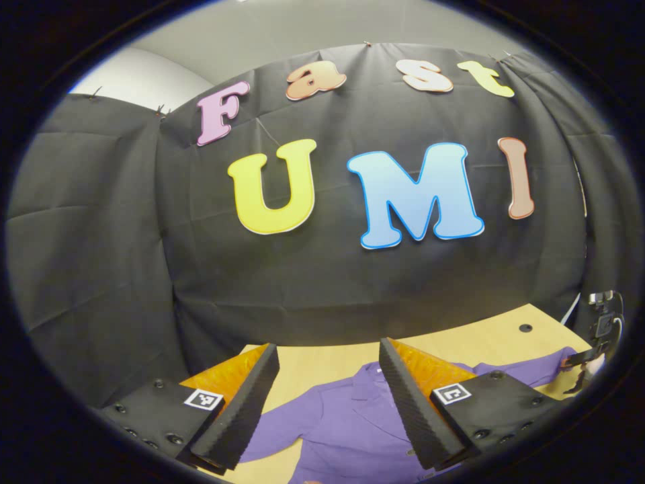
From the viewpoint of this photo, the surface at column 348, row 335 is 70.4 centimeters away.
Out of the surface at column 492, row 163 and the surface at column 226, row 255, the one further from the camera is the surface at column 226, row 255.
From the lens, the surface at column 414, row 111 is about 57.3 centimeters away.
In this image, the depth of the surface at column 142, row 227 is roughly 79.6 centimeters.
Between the surface at column 492, row 163 and the surface at column 226, row 255, the distance is 107.8 centimeters.
The image puts the surface at column 480, row 136 at a depth of 50.4 centimeters.
